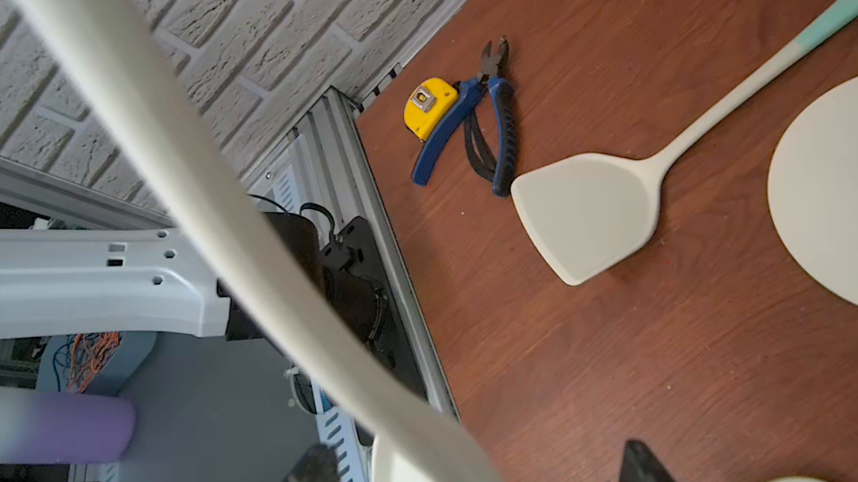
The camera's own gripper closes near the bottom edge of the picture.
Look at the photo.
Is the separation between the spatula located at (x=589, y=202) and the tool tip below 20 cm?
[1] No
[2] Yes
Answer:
[1]
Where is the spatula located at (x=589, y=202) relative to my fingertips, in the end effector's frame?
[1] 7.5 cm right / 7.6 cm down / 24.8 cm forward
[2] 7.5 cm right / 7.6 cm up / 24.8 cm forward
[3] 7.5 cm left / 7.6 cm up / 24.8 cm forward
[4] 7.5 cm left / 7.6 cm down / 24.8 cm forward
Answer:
[1]
